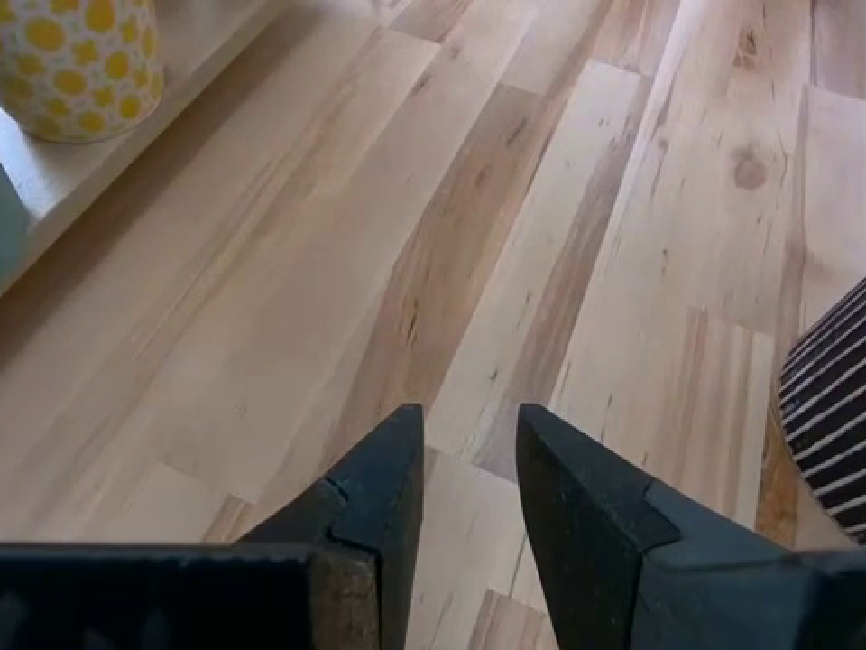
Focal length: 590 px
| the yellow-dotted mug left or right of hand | left |
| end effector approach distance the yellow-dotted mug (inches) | 5.0 |
